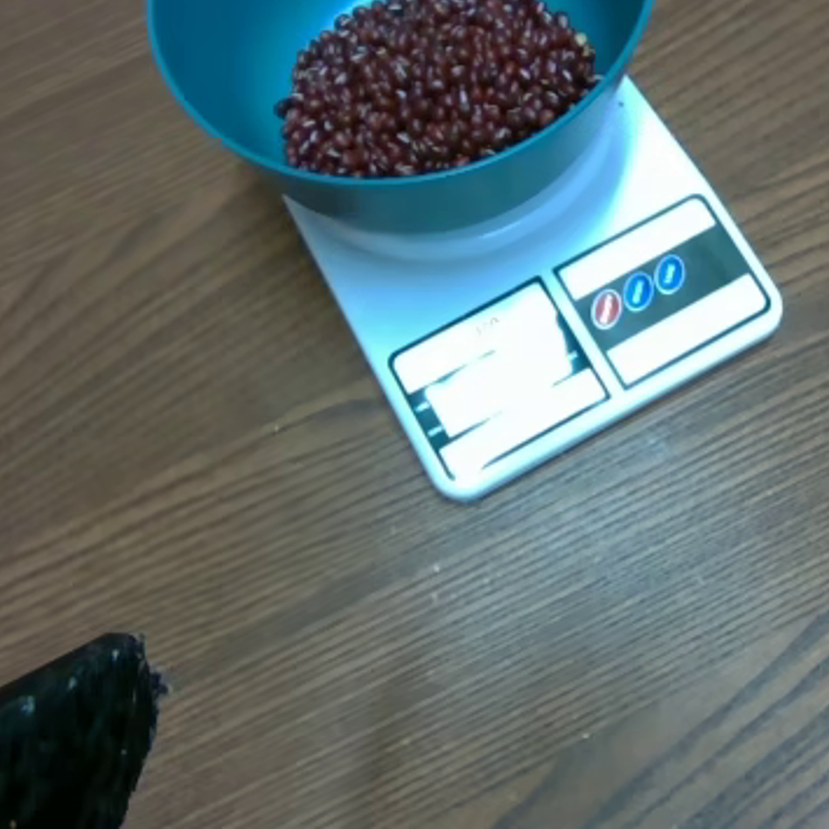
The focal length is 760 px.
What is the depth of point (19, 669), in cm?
28.6
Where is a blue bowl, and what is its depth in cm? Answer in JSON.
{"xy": [232, 33], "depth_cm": 28.1}
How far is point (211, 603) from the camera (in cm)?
28.8
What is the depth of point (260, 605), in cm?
28.7
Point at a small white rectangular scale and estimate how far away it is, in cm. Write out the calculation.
Location: (538, 316)
Opposite edges: (366, 358), (703, 180)
Size in pixels = √((703 - 366)² + (358 - 180)²) = 381 px
Physical size ≈ 15.1 cm
Depth = focal length × physical size / size in pixels = 760 × 15.1 / 381 = 30.1 cm
